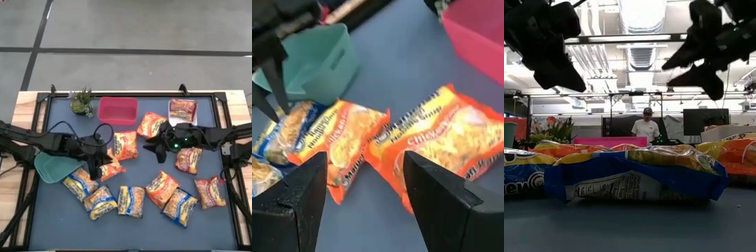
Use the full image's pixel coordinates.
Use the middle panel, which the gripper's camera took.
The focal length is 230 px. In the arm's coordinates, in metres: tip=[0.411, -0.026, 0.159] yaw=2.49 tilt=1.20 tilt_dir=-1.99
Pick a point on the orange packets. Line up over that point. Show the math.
Orange packets: pixel (445, 140)
Where the gripper would land: (449, 251)
Gap right in the image ≈ 0.031 m
Gap up in the image ≈ 0.083 m
Image right, in the arm's axes = (cos(yaw), sin(yaw)) = (cos(2.49), sin(2.49)) = (-0.795, 0.606)
Image up, in the arm's axes = (-sin(yaw), cos(yaw)) = (-0.606, -0.795)
Move = gap right × image right + gap up × image up = 0.031 × (-0.795, 0.606) + 0.083 × (-0.606, -0.795) = (-0.075, -0.047) m
Goal = tip + move = (0.411, -0.026) + (-0.075, -0.047) = (0.336, -0.073) m
Distance to move = √((-0.075)² + (-0.047)²) = 0.089 m
Already lined up (within 0.02 m)? 0.089 ≥ 0.02, so no
